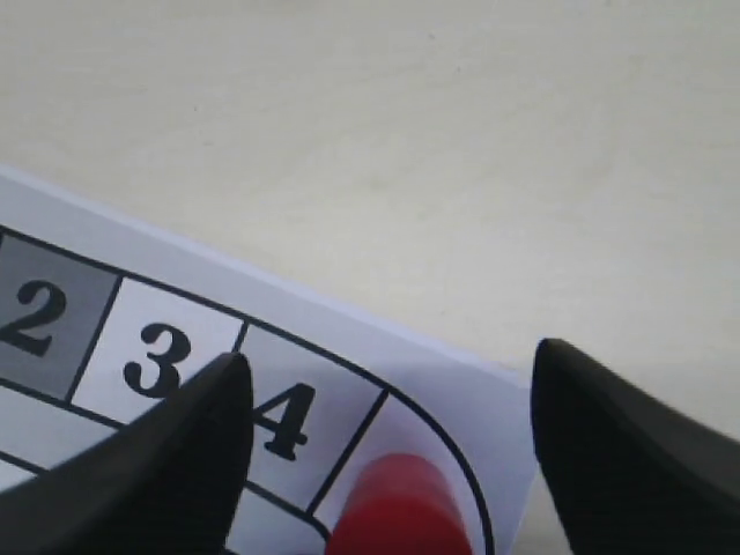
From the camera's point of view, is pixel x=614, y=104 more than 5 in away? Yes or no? Yes
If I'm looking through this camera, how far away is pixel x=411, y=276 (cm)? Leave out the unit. 18.8
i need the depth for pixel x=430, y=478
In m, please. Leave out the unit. 0.154
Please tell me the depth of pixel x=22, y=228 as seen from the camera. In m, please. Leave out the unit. 0.199
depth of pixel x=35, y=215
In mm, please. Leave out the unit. 199
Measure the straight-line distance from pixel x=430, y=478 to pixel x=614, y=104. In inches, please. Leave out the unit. 5.3
